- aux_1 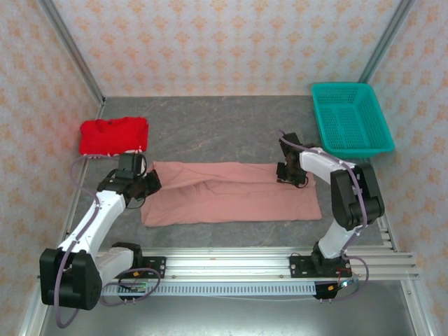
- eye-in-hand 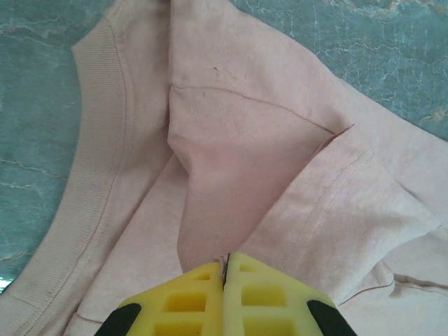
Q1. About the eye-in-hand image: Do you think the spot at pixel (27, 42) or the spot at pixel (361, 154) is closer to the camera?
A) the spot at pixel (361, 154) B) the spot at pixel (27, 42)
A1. B

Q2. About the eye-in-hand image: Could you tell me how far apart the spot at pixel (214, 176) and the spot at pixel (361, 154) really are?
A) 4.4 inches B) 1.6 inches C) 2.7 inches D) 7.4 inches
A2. A

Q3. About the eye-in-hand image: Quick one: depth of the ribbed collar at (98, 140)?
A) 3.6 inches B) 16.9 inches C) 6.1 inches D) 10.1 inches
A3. C

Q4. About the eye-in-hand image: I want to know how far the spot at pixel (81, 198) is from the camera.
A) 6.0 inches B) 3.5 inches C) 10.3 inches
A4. A

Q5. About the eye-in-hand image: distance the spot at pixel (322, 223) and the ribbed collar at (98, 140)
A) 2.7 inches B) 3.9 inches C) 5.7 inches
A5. C

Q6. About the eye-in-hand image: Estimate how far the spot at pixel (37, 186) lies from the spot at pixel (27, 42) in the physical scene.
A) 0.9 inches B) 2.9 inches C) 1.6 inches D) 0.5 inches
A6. B

